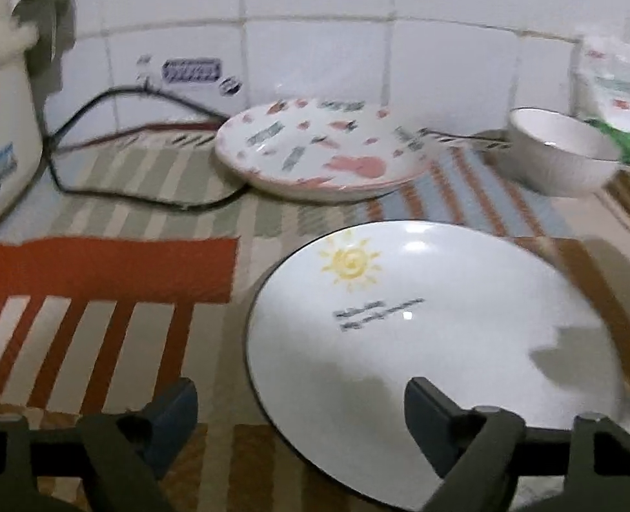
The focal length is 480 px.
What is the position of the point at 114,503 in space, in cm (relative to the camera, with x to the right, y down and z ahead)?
(-3.0, 3.8, 6.2)

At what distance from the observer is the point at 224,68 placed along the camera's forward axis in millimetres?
484

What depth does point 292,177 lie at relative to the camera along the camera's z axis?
418mm

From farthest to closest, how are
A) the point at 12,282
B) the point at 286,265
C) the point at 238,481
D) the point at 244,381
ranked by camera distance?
the point at 12,282
the point at 286,265
the point at 244,381
the point at 238,481

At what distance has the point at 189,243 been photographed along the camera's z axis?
0.35m

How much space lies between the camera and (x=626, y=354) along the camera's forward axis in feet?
0.86

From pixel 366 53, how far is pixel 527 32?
18.8 cm

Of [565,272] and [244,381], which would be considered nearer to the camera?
[244,381]

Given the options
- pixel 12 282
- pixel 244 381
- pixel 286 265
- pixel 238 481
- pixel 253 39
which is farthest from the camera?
pixel 253 39

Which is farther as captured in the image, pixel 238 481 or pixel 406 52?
pixel 406 52

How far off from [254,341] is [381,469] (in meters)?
0.09

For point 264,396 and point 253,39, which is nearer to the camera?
point 264,396

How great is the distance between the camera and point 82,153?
47.9 centimetres

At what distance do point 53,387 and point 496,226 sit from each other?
340 mm

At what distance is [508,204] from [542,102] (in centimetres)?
20.4

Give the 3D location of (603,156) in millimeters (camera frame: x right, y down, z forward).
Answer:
(289, -101, 413)

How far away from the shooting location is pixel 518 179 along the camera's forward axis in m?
0.44

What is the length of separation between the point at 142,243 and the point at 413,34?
0.35 m

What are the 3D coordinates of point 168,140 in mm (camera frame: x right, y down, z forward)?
(-156, -125, 489)

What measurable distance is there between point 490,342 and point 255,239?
0.18m

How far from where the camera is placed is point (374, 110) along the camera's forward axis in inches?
19.48

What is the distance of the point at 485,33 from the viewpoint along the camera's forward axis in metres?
0.47

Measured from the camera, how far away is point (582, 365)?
0.741 feet
